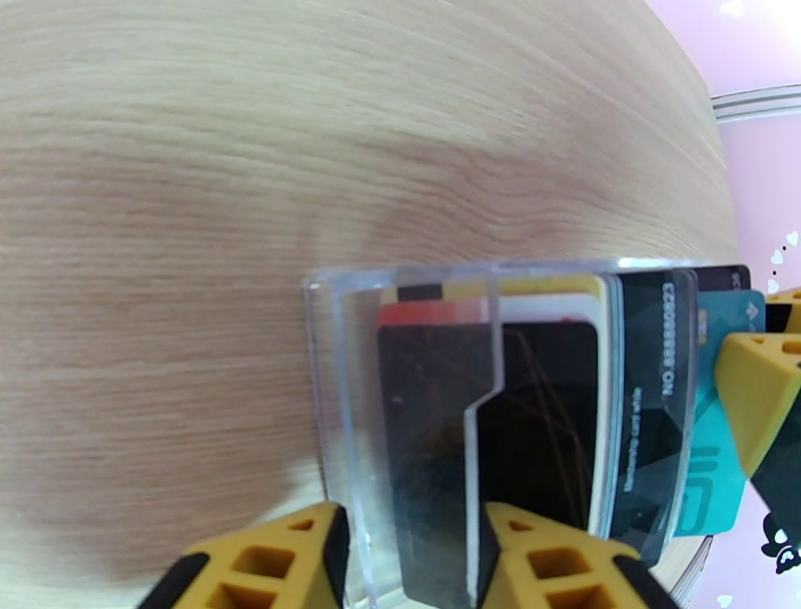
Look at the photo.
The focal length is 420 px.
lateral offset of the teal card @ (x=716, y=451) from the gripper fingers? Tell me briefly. Looks like 3.9 inches right.
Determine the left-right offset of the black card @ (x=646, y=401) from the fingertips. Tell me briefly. Maybe 2.2 inches right.
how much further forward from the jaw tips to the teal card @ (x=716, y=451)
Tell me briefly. I'd say 0.4 inches.
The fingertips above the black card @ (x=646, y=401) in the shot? No.
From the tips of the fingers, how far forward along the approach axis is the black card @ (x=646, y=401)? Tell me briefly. 0.4 inches forward.
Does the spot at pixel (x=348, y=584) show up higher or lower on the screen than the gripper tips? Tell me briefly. The spot at pixel (x=348, y=584) is lower in the frame.
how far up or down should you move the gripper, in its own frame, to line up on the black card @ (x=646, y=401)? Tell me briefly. You'd move 1.0 inches up.
